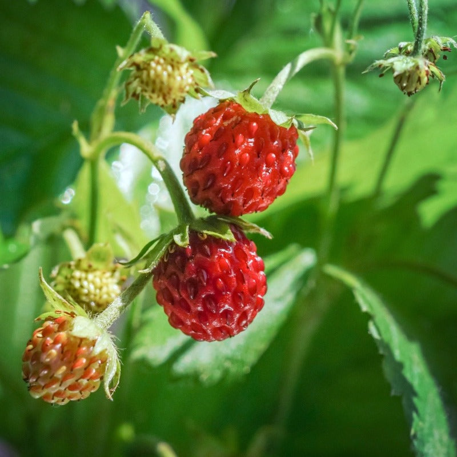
To fit around the red strawberry at 237,160, the fingers should spread 0.012 metres.
As far as I can tell, the red strawberry at 237,160 is 0.098 metres from the camera.
The longest measurement of the strawberry calyx at 182,236 is around 0.014 metres.
In camera coordinates, the green leaf at 257,331 has a depth of 0.122 metres.
